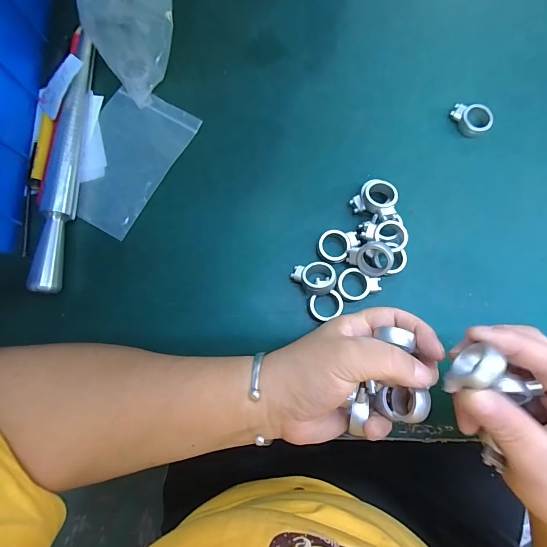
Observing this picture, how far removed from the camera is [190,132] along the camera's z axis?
0.933ft

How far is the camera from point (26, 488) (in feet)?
0.533

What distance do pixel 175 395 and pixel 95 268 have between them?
139 mm

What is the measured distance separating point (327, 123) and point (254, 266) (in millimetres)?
143

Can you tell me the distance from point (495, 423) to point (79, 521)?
1.209 m

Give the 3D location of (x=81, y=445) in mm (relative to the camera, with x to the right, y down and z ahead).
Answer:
(-105, 95, 182)

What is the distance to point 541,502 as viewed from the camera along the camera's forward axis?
0.572 ft

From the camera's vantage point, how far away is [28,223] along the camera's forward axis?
0.271m

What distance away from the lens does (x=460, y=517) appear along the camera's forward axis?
33.3 cm

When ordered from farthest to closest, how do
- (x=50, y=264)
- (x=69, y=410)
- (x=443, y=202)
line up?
1. (x=443, y=202)
2. (x=50, y=264)
3. (x=69, y=410)

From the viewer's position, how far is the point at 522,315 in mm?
265

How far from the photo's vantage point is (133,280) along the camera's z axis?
0.269 meters

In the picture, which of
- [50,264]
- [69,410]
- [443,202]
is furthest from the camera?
[443,202]

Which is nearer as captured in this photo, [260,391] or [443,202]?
[260,391]

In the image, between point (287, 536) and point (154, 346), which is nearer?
point (287, 536)

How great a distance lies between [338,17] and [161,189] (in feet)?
0.751

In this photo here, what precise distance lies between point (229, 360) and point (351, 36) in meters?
0.306

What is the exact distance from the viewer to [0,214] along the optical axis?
245mm

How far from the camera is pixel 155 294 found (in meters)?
0.269

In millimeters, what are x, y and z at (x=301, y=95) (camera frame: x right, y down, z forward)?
(25, -159, 294)

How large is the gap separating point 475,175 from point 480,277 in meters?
0.088

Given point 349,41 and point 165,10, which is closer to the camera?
point 165,10

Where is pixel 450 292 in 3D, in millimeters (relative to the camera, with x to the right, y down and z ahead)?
(143, 15, 268)
